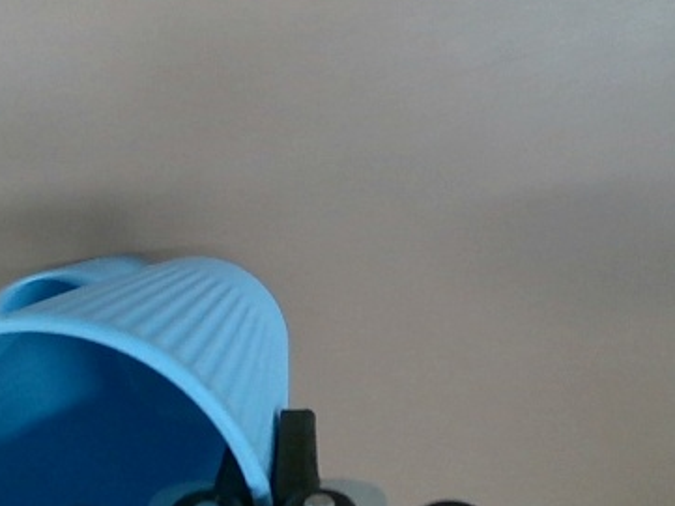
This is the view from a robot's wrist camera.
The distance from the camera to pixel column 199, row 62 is forty-six centimetres.
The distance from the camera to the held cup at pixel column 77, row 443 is nineteen centimetres.
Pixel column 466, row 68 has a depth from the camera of forty-six centimetres.
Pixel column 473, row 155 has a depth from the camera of forty-seven centimetres.
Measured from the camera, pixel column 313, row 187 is forty-eight centimetres away.
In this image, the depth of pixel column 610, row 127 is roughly forty-seven centimetres.
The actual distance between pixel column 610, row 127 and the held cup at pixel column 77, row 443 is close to thirty-nine centimetres.
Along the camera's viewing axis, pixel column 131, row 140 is forty-seven centimetres out.
